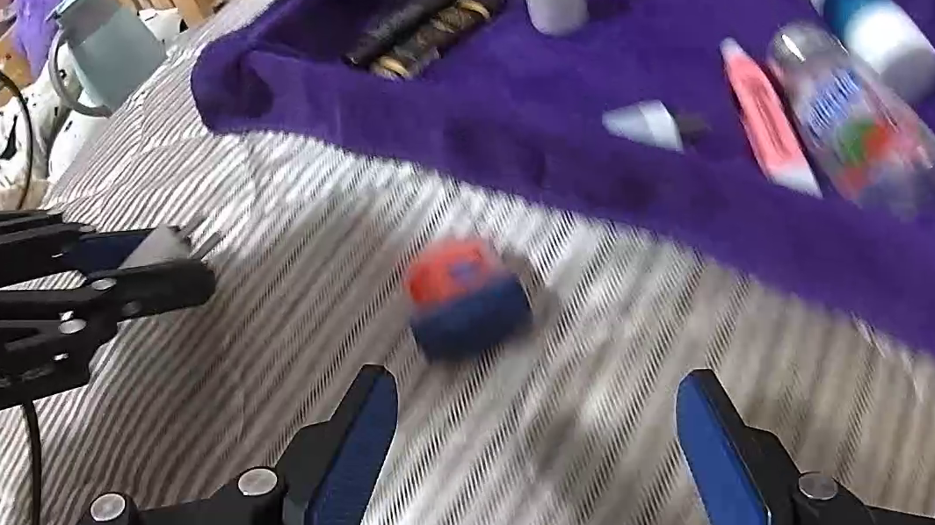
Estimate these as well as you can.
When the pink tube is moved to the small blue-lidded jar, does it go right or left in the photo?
Left.
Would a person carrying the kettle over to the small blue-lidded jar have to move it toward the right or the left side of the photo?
Right.
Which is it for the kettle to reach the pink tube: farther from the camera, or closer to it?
Closer.
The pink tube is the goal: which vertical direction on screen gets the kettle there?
Down.
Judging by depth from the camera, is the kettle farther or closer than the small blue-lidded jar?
Farther.
